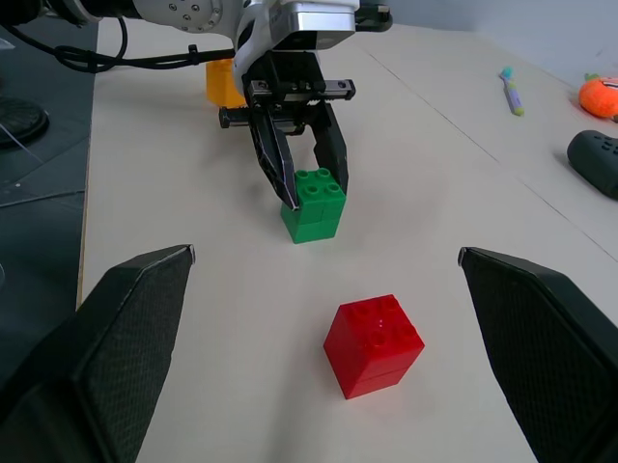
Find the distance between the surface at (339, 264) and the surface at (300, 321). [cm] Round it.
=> Roughly 5 cm.
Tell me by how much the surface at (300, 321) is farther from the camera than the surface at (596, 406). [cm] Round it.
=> Around 16 cm, I think.
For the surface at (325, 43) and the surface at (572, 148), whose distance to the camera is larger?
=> The surface at (572, 148) sits farther back.
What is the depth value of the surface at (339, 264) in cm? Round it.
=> Roughly 25 cm from the viewpoint.
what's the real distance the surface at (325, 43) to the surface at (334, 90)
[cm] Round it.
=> My estimate is 4 cm.
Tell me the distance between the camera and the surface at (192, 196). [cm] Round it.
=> 27 cm, roughly.
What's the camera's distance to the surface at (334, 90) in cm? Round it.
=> I'd say 27 cm.
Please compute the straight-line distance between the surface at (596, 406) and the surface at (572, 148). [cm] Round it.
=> The distance is about 47 cm.
